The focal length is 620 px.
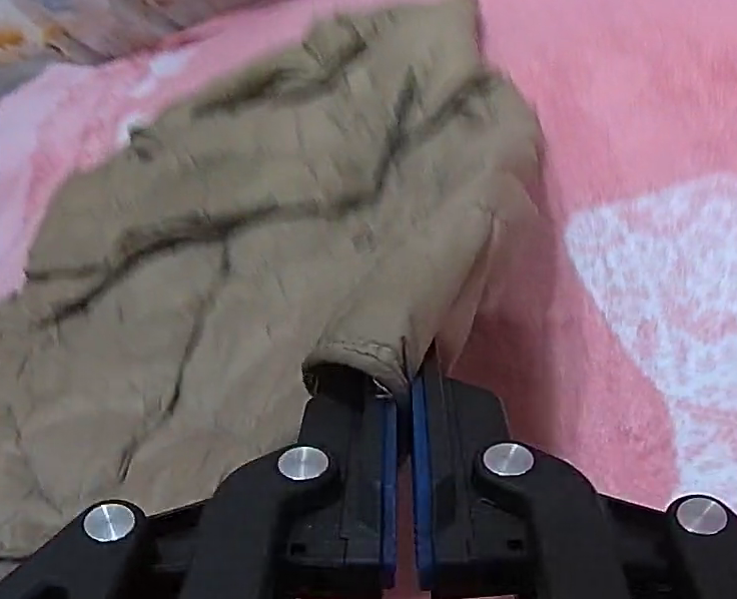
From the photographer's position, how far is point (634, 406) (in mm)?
252

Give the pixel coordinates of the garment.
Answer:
(256,235)

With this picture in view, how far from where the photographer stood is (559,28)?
1.495 feet

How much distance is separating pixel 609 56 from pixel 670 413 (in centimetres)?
28.2

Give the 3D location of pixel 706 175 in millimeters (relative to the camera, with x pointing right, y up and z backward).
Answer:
(187, 62, -302)

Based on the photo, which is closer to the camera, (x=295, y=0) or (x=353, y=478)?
(x=353, y=478)

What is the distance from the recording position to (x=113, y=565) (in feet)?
0.219

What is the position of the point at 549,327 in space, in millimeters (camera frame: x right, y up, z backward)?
(87, -15, -294)

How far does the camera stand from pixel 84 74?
0.881 metres

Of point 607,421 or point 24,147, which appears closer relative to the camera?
point 607,421

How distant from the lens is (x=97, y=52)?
0.889 meters

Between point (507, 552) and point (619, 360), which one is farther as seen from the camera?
point (619, 360)

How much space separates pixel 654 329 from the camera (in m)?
0.268

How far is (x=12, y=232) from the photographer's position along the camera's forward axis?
0.743 m

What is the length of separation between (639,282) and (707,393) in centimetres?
7.1

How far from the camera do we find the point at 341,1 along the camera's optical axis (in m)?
0.699

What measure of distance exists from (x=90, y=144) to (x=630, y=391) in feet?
2.494

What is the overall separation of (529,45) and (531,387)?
0.309m
